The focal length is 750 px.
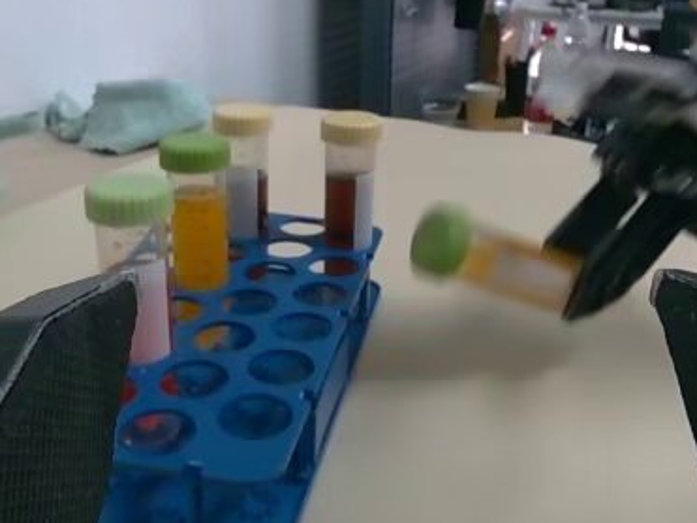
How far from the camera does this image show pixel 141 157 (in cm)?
76.0

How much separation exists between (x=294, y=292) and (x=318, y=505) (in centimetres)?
11.3

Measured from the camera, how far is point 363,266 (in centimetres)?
40.6

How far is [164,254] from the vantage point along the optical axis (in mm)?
298

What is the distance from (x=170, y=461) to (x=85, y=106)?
0.761 meters

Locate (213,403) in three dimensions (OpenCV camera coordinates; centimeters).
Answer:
(-5.1, 5.4, 28.3)

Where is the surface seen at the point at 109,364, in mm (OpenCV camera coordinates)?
(-29, 13, 90)

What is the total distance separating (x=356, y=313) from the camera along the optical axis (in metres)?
0.398

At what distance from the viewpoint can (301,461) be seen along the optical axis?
11.78 inches

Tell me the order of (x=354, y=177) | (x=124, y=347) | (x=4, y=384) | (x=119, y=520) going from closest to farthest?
(x=4, y=384)
(x=124, y=347)
(x=119, y=520)
(x=354, y=177)

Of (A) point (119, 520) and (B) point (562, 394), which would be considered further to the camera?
(B) point (562, 394)

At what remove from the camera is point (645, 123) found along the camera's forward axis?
350 mm

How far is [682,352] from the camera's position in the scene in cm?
9.5

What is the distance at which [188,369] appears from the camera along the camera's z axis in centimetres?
31.0

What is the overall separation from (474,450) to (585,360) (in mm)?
102

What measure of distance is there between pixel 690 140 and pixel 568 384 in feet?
0.434

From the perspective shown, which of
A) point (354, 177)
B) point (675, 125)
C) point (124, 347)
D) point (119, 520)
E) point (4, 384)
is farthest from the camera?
point (354, 177)

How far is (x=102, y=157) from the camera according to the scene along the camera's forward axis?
29.59 inches

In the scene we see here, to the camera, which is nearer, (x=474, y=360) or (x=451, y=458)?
(x=451, y=458)

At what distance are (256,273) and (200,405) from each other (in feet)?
0.418

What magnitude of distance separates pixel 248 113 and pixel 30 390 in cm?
35.6

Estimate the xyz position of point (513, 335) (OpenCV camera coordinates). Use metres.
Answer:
(0.094, 0.043, 0.426)

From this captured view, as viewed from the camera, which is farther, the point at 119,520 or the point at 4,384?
the point at 119,520
